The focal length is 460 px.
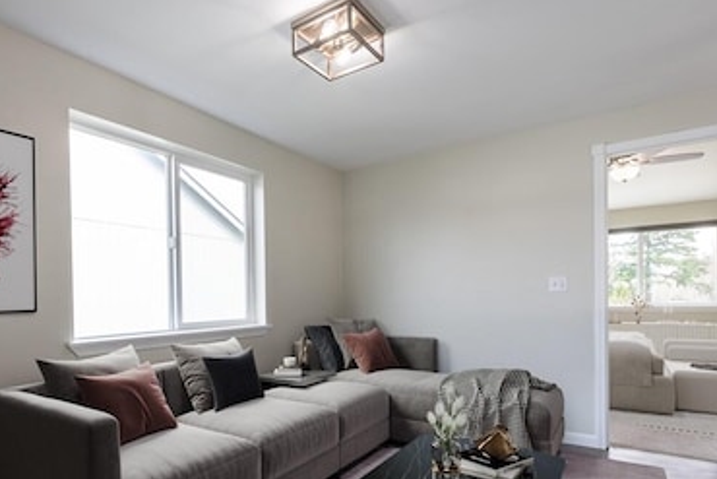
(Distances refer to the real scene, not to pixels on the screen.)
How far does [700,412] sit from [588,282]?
7.05 feet

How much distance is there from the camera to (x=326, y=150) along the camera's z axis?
441cm

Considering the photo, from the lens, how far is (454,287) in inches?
172

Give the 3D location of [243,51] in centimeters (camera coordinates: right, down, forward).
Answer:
(-66, -100, 261)

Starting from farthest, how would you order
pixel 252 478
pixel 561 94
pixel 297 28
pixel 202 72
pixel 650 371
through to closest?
pixel 650 371, pixel 561 94, pixel 202 72, pixel 297 28, pixel 252 478

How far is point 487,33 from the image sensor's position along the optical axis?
267cm

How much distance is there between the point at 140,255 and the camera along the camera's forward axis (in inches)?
115

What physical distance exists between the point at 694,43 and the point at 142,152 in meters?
3.28

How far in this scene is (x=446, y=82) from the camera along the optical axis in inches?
126

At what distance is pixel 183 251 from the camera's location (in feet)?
10.6

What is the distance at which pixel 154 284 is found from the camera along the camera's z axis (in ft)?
9.83

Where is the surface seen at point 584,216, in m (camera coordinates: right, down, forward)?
(1.67, -0.13, 3.92)

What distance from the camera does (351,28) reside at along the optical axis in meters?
2.24

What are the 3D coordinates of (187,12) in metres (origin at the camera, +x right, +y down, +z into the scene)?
(-0.83, -1.04, 2.22)

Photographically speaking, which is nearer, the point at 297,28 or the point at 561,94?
the point at 297,28

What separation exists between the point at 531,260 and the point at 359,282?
1.63 meters

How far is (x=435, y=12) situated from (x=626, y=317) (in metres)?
6.56

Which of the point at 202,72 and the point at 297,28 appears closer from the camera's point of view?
the point at 297,28

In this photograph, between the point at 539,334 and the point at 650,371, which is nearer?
the point at 539,334

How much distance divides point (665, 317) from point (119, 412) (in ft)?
25.1

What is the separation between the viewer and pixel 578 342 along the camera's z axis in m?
3.80

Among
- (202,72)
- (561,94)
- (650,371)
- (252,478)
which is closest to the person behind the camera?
(252,478)

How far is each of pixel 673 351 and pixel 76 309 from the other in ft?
21.9
